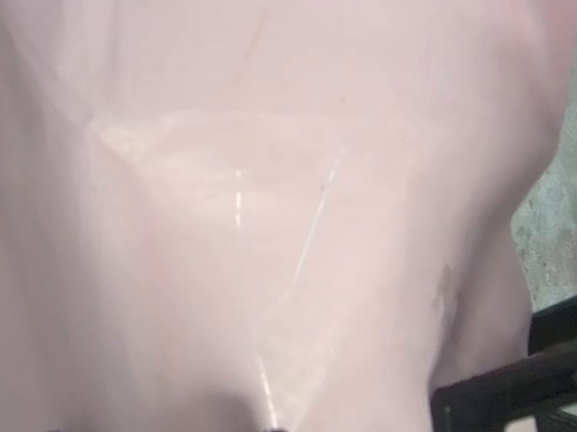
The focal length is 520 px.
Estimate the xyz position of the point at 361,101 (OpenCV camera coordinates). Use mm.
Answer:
(14, -23, 114)

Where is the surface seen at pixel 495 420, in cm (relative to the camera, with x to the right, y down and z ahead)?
(4.6, 4.5, 14.4)

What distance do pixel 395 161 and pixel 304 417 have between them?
0.178 feet

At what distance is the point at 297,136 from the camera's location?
0.340ft

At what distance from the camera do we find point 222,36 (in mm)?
89

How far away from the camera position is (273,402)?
106mm

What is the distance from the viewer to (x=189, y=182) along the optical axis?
0.090 meters

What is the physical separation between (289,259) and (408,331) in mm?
41

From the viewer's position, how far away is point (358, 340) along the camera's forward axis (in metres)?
0.121

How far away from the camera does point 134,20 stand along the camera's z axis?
78mm

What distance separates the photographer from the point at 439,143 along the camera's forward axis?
134mm

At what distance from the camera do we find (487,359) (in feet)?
0.529

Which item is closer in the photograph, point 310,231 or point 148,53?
point 148,53

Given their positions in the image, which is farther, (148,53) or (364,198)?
(364,198)

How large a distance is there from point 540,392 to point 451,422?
0.067ft

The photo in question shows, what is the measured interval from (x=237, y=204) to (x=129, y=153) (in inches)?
0.95
